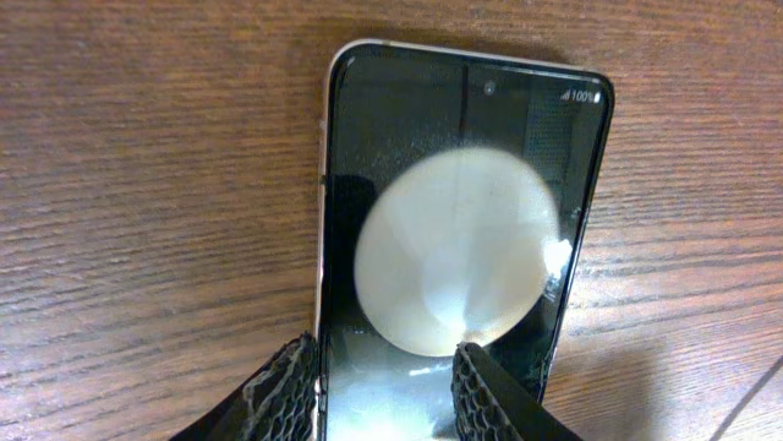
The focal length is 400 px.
What direction, left or right, puts the gripper in line with the phone at [466, 132]? right
tcp to the phone at [466, 132] along the approach axis, how far
Report lengths in cm. 2.0 centimetres
Find the gripper-frame vertical offset from the pointing axis to the phone at [466, 132]. Report lengths in cm. 5.0 centimetres up
